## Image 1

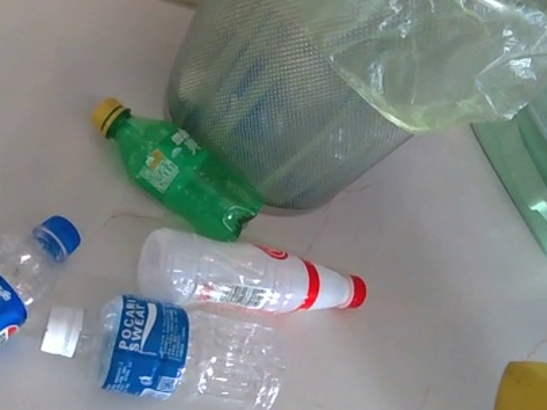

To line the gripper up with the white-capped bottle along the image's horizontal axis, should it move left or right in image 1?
left
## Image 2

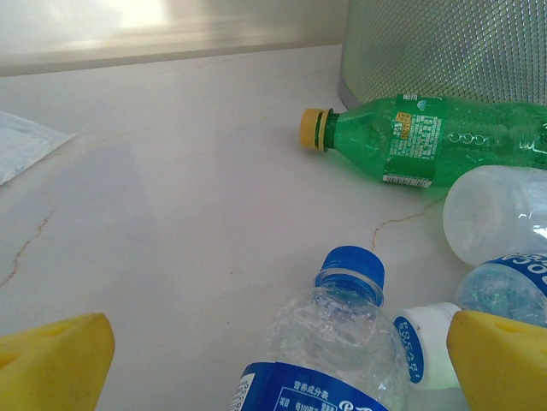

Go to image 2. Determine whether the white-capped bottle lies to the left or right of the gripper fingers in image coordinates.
right
